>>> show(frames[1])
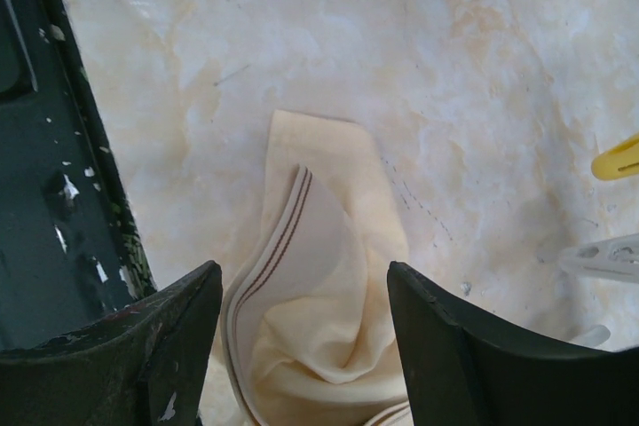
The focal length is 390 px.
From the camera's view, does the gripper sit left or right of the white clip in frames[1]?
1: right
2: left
2
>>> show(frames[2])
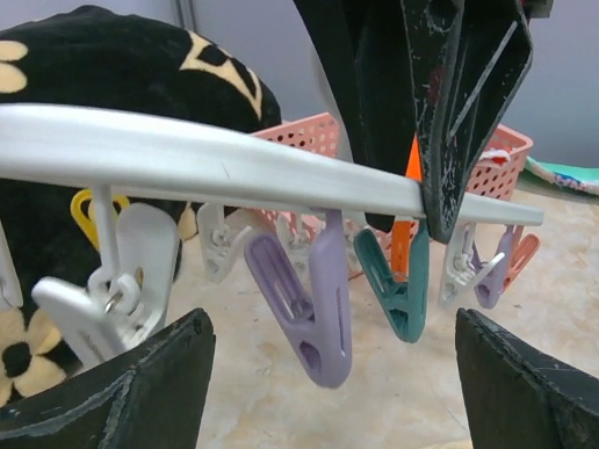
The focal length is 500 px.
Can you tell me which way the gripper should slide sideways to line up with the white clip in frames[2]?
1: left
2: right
2
